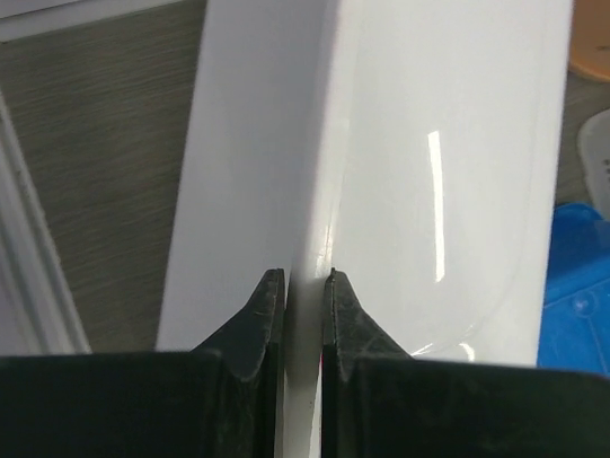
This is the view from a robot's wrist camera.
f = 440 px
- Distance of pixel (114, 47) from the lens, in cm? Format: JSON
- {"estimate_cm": 39.8}
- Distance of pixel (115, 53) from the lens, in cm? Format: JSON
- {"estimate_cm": 39.8}
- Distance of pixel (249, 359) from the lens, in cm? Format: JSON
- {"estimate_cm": 7.6}
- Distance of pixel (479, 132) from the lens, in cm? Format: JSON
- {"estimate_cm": 18.7}
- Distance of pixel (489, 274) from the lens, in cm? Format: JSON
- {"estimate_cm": 19.1}
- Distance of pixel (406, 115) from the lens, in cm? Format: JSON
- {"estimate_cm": 17.6}
